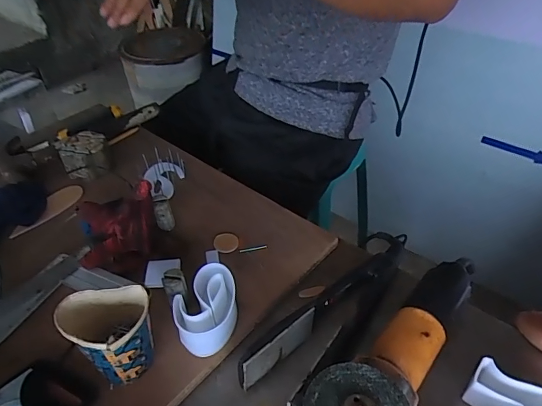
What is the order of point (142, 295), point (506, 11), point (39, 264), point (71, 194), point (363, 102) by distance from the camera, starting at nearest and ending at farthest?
1. point (142, 295)
2. point (39, 264)
3. point (71, 194)
4. point (363, 102)
5. point (506, 11)

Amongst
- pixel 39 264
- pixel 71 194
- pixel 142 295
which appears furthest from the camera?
pixel 71 194

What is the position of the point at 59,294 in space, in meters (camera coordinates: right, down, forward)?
(-0.260, 0.113, 0.508)

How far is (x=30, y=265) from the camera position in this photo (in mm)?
552

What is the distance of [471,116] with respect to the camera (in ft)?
3.906

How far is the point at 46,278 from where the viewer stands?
0.506 meters

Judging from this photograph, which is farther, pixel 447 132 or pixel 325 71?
pixel 447 132

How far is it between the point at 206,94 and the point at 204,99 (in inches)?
0.51

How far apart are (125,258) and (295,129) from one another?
0.356 m

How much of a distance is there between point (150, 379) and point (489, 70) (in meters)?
1.114

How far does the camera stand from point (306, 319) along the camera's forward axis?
1.455ft

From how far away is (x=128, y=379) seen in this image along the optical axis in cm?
41.9

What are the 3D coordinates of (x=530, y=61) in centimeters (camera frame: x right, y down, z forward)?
(68.1, -37.0, 108.3)

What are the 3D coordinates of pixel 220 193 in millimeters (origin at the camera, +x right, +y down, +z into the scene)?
(-79, -15, 650)

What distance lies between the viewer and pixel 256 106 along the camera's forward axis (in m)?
0.730

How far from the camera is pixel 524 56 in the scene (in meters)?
1.075

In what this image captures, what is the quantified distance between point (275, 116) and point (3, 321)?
1.623 ft

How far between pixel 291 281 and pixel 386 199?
868 millimetres

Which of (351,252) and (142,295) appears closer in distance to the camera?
(142,295)

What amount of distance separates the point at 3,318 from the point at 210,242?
10.00 inches

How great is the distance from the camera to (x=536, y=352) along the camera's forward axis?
467 millimetres

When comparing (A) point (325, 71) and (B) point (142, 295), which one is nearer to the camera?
(B) point (142, 295)

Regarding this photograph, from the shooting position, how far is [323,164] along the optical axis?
29.11 inches
